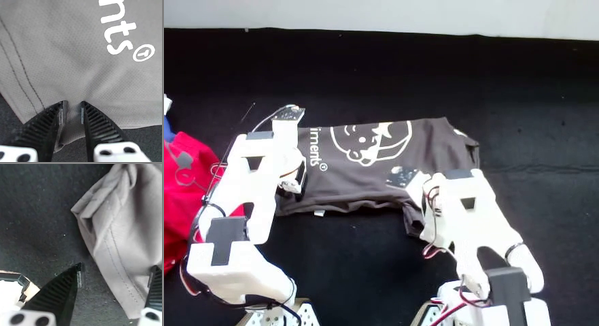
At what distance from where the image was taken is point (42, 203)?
132mm

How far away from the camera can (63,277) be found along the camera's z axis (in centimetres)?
11.2

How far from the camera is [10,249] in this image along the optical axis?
0.165m

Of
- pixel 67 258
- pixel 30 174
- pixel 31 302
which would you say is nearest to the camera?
pixel 31 302

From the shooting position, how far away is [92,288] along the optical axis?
176mm

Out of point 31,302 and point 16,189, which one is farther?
point 16,189

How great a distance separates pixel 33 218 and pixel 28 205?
0.037 feet

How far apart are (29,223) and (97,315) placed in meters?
0.143

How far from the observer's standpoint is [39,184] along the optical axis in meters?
0.124

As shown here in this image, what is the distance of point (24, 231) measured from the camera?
150 millimetres

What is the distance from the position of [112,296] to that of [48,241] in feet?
0.315

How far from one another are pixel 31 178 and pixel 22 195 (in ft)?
0.060

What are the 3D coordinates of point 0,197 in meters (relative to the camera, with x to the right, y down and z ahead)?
(-0.069, -0.041, 0.136)

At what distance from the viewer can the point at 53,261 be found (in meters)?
0.164

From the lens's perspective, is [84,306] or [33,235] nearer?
[33,235]

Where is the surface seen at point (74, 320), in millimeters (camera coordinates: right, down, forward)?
(-8, 104, 215)

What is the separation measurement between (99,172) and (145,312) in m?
0.096

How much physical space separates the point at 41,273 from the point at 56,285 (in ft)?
0.258

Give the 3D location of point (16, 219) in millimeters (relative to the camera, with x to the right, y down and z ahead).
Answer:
(-59, -23, 144)

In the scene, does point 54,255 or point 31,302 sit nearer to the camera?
point 31,302

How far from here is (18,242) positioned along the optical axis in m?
0.158

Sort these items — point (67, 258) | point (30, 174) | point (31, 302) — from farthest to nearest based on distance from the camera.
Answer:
point (67, 258)
point (30, 174)
point (31, 302)

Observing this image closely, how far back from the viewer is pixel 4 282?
0.605ft
